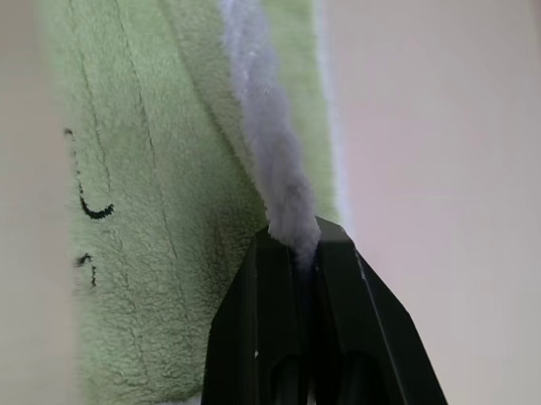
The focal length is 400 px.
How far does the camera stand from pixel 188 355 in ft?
0.289

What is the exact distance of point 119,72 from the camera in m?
0.105

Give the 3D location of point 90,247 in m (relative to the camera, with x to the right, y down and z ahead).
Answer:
(-0.044, 0.011, 0.094)

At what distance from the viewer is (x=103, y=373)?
0.086 meters

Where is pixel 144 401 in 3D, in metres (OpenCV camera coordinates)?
(-0.027, 0.043, 0.084)

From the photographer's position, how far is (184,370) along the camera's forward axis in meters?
0.087

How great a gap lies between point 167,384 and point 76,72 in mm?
84

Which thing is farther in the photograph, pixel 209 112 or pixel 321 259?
pixel 209 112

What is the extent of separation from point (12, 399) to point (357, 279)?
0.096 metres

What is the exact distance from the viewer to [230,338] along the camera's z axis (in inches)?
2.42

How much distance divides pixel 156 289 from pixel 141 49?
0.064 metres

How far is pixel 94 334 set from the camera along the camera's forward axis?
89mm

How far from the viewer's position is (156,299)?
9.1 cm

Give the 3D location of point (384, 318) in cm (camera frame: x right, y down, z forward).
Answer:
(1.8, 1.9, 6.4)

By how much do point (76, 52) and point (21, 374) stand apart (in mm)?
87

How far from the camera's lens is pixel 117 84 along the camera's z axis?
0.105 meters

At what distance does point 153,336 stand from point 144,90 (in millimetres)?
63

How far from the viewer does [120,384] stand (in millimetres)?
85

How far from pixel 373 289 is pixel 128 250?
0.057 m

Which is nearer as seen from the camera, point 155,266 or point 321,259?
point 321,259
